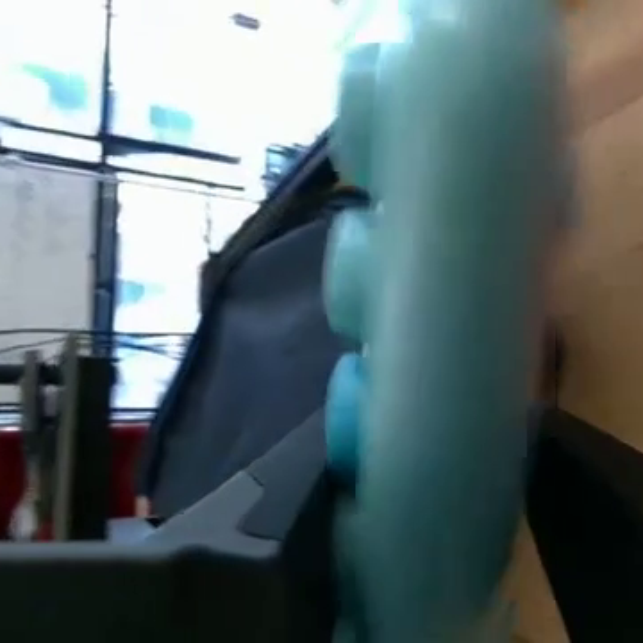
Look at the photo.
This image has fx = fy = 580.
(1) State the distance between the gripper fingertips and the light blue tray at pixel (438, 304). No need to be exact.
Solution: 5 centimeters away.
